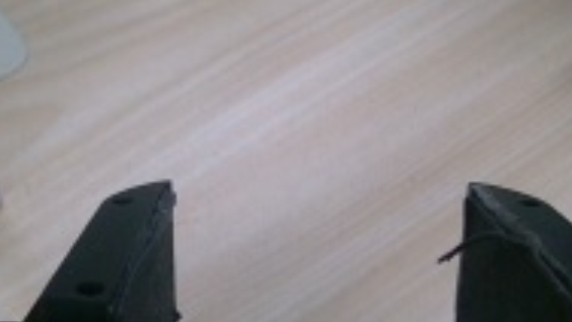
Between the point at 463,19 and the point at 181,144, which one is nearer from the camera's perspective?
the point at 181,144

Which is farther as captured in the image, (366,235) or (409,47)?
(409,47)

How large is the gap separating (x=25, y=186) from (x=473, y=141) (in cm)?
14.9

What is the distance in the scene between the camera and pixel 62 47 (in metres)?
0.23

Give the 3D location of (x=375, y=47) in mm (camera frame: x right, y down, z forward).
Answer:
(33, -42, 249)

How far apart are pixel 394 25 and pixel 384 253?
0.10 meters

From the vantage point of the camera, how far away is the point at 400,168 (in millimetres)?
222

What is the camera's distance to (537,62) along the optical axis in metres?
0.25

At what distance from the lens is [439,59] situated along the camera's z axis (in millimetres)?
250

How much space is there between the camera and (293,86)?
0.774 feet

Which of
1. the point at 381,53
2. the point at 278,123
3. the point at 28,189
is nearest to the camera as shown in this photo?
the point at 28,189

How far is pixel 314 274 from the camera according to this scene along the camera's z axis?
0.20 metres

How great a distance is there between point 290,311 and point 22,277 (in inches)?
3.10

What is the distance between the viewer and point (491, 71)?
0.25 meters

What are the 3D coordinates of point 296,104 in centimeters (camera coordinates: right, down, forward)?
(0.3, -1.9, 23.2)

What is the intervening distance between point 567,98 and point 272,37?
0.362ft

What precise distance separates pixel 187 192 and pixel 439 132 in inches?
3.54

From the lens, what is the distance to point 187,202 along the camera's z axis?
0.21 meters

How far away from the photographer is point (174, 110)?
225 millimetres

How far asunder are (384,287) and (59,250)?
3.88 inches

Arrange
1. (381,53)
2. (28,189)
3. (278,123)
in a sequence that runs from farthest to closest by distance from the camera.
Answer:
(381,53) > (278,123) > (28,189)

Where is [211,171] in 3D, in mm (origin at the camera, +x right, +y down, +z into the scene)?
(-24, 4, 214)

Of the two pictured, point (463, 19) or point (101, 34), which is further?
point (463, 19)
